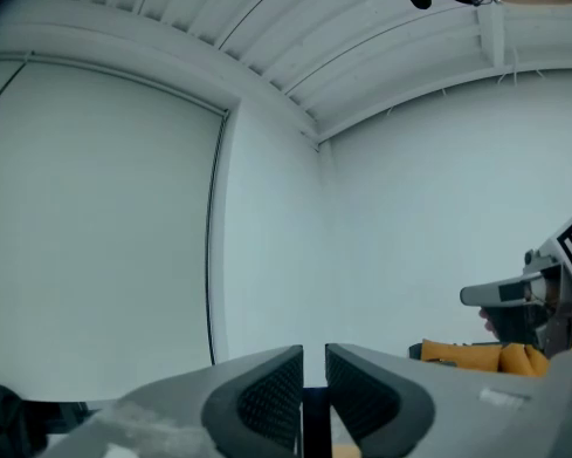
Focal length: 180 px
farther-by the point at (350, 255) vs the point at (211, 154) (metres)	0.25
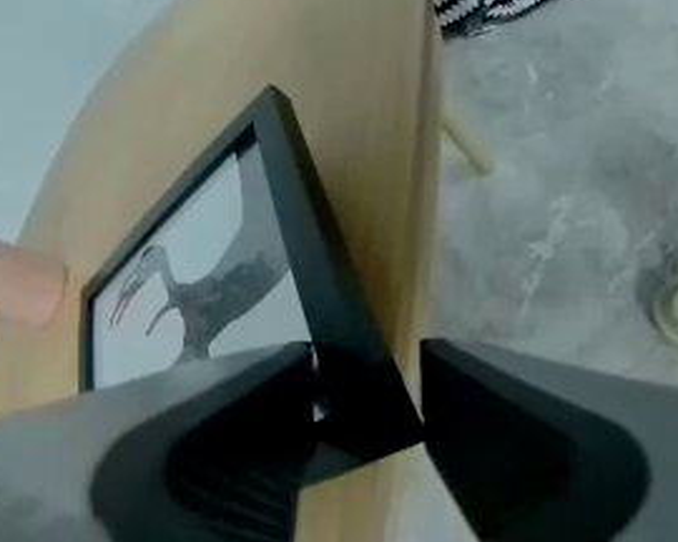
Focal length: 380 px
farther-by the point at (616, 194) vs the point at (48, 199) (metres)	0.09
